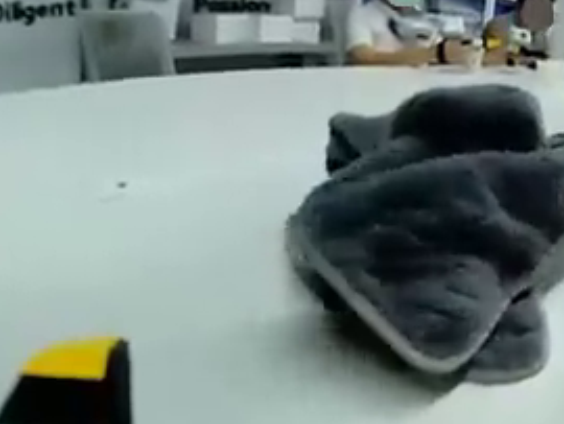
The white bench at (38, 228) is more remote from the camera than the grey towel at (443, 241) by 0.130 metres.
